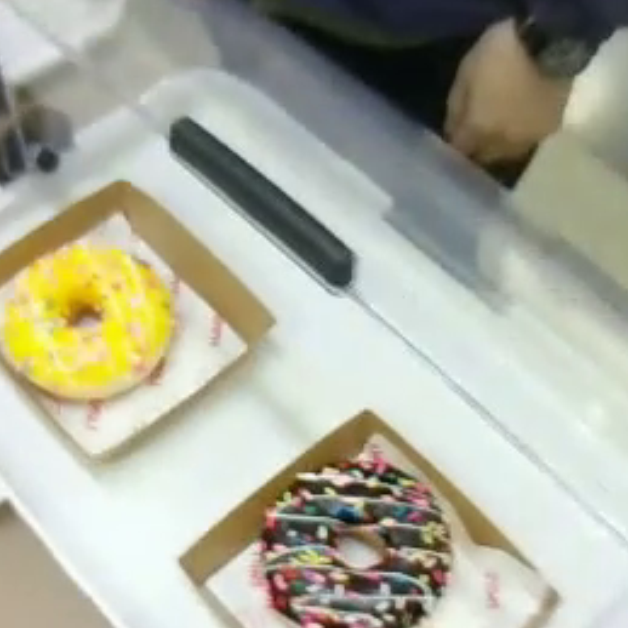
Would a 6 cm slot accommodate the yellow donut widthwise?
Answer:
no
How far away from the viewer does the yellow donut sit? Report lengths in centimetres.
Answer:
about 48.2 cm
